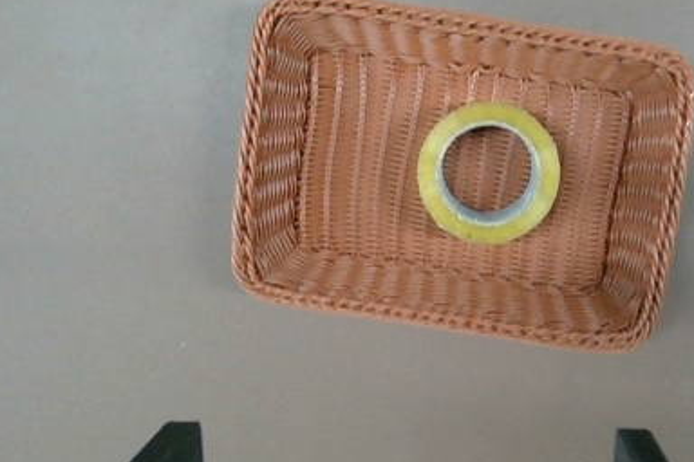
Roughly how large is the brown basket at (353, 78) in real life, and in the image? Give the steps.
Real size ≈ 34.4 cm
Opposite edges: (243, 138), (679, 205)
Size in pixels = √((679 - 243)² + (205 - 138)²) = 441 px
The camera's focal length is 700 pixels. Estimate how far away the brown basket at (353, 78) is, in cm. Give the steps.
Depth = focal length · real size / size in pixels = 700 · 34.4 / 441 = 54.6 cm
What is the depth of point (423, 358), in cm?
63.0
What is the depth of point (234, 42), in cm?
59.6
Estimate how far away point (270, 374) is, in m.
0.633
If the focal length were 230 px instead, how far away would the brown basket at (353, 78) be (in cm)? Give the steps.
Depth = focal length · real size / size in pixels = 230 · 34.4 / 441 = 17.9 cm
